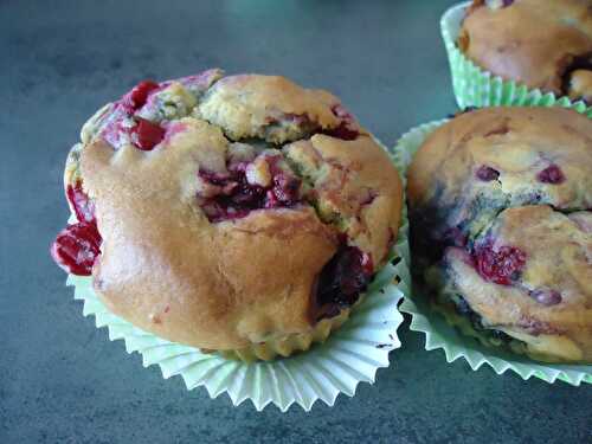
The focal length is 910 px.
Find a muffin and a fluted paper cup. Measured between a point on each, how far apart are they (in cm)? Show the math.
Muffin: pixel (229, 212), depth ≈ 20.7 cm
Fluted paper cup: pixel (282, 373), depth ≈ 22.2 cm
Difference across the image ≈ 4.1 cm
Depth difference = 22.2 - 20.7 = 1.5 cm
Distance = √(difference across the image² + depth difference²) = √(4.1² + 1.5²) = 4.4 cm
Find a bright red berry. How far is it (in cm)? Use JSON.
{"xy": [77, 248], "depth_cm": 21.2}
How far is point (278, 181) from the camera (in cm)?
20.9
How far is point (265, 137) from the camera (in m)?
0.22
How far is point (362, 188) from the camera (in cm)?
21.8
